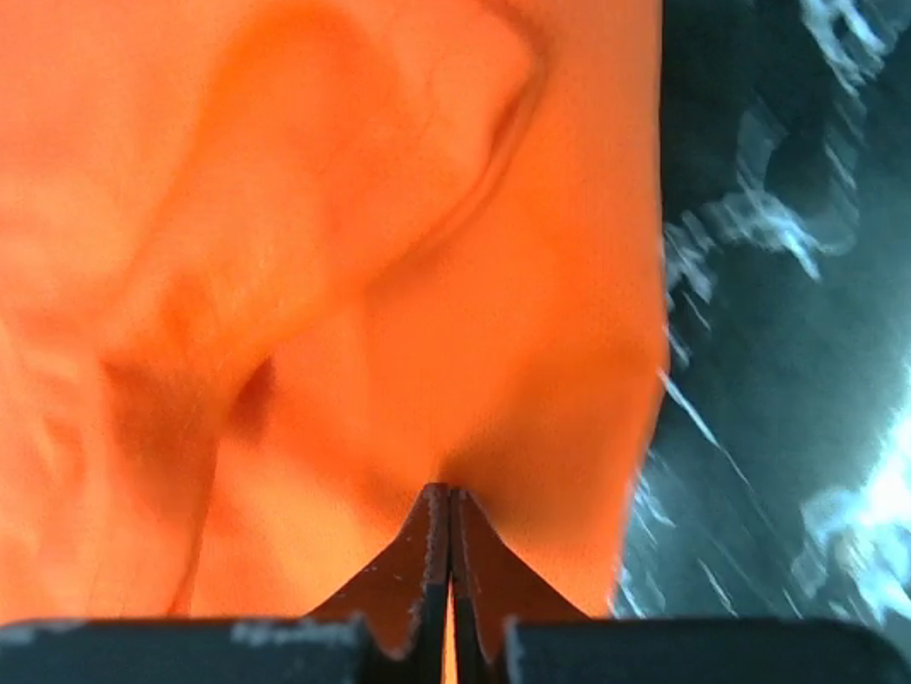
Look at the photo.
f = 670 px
How far must I push the gripper forward so the fingertips line up with the orange cloth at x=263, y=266?
[A] 3.9 cm [B] 2.5 cm
Answer: B
In the left-right direction, how far is the orange cloth from the fingers?
[A] 3.6 cm left [B] 3.6 cm right
Answer: A
